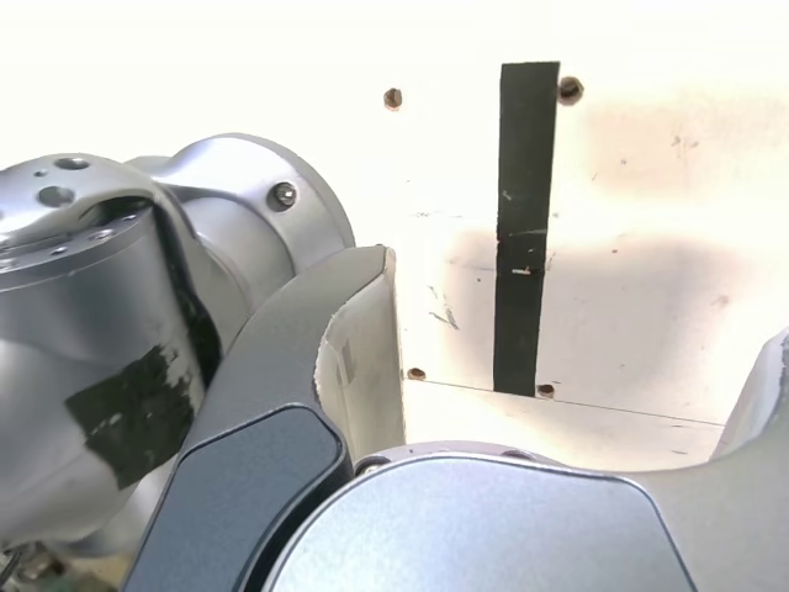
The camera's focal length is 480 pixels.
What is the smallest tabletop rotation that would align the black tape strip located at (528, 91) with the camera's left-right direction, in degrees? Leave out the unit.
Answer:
85
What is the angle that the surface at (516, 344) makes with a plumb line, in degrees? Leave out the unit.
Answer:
89
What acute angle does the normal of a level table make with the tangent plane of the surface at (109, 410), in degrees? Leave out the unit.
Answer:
20
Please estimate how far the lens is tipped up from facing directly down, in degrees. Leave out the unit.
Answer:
35
